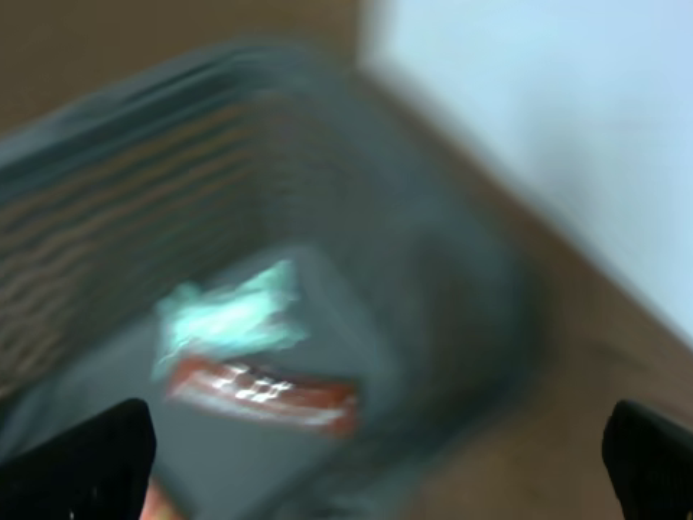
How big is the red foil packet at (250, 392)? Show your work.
Physical span ≈ 18.7 cm
Opposite edges: (171, 378), (357, 412)
Span in the image = √((357 - 171)² + (412 - 378)²) = 189 px
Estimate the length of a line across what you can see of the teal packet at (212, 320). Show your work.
Physical span ≈ 13.4 cm
Opposite edges: (162, 332), (292, 302)
Span in the image = √((292 - 162)² + (332 - 302)²) = 133 px
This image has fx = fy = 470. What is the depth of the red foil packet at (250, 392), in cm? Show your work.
Depth = focal length × physical span / span in the image = 470 × 18.7 / 189 = 46.5 cm
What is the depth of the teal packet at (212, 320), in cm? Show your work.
Depth = focal length × physical span / span in the image = 470 × 13.4 / 133 = 47.4 cm
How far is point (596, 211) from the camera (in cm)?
56.0
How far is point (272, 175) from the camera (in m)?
0.423
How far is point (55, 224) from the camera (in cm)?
32.6
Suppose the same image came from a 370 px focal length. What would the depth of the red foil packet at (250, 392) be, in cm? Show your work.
Depth = focal length × physical span / span in the image = 370 × 18.7 / 189 = 36.6 cm
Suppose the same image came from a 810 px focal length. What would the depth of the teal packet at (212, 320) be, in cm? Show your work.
Depth = focal length × physical span / span in the image = 810 × 13.4 / 133 = 81.6 cm
